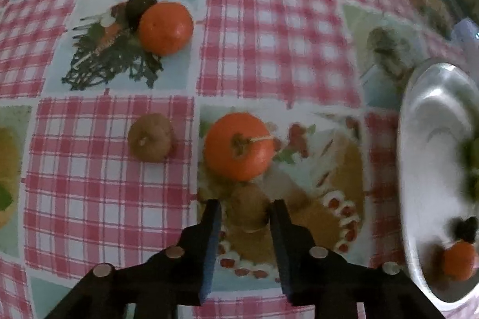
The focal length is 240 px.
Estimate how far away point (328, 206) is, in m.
0.146
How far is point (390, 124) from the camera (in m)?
0.169
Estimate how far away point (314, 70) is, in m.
0.168
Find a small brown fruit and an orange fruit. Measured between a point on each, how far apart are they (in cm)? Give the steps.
Small brown fruit: at (151, 134), depth ~ 11.7 cm
Orange fruit: at (166, 26), depth ~ 12.9 cm
Offset in the image plane ~ 6.6 cm
Depth offset = 12.9 - 11.7 = 1.2 cm
Straight-line distance = sqrt(offset in the image plane**2 + depth offset**2) = sqrt(6.6**2 + 1.2**2) = 6.7 cm
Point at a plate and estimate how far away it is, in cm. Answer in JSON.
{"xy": [443, 108], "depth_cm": 18.5}
